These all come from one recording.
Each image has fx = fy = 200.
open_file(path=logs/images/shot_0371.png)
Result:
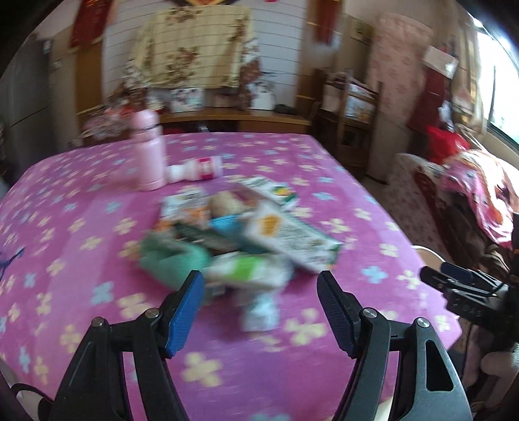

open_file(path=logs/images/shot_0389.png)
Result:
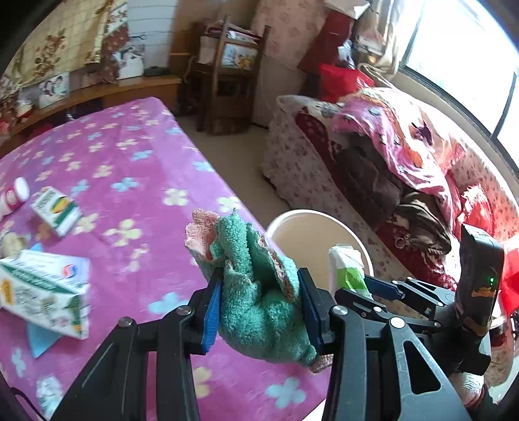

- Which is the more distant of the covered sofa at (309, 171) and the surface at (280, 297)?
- Given the covered sofa at (309, 171) and the surface at (280, 297), the farther one from the lens is the covered sofa at (309, 171).
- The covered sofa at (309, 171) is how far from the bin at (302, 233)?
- Taking depth into account, the bin at (302, 233) and the covered sofa at (309, 171) are 15.3 in apart.
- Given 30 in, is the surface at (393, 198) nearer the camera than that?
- Yes.
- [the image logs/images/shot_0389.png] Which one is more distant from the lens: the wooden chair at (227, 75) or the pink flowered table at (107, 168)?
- Of the wooden chair at (227, 75) and the pink flowered table at (107, 168), the one farther from the camera is the wooden chair.
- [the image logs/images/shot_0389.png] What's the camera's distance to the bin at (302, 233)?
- The photo places the bin at (302, 233) at a depth of 19.6 in.
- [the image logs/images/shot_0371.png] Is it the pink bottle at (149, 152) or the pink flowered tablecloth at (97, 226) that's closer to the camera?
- Between the pink bottle at (149, 152) and the pink flowered tablecloth at (97, 226), the one more in the foreground is the pink flowered tablecloth.
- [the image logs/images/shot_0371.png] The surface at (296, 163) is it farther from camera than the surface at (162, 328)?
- Yes.
